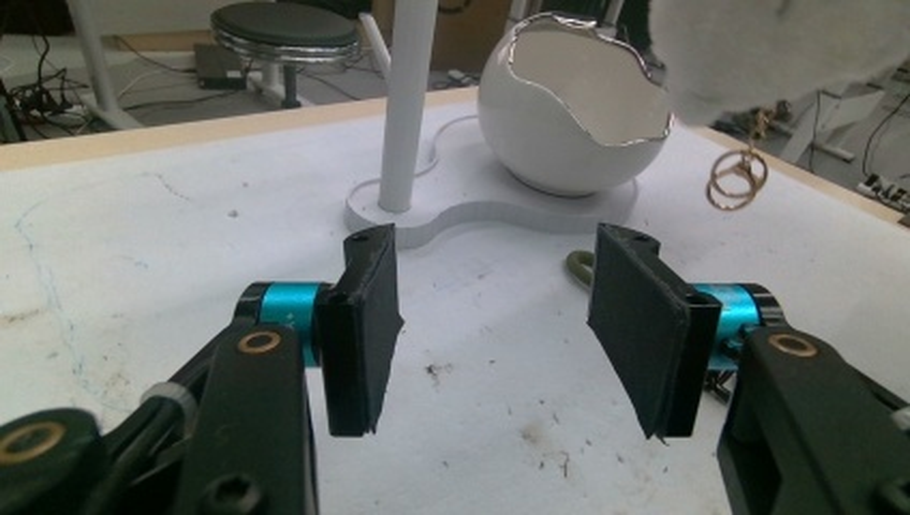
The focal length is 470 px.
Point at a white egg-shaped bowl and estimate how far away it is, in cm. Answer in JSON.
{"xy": [586, 136], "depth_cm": 27.7}
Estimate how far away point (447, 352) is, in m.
0.223
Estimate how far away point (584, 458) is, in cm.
19.3
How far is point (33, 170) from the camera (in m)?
0.273
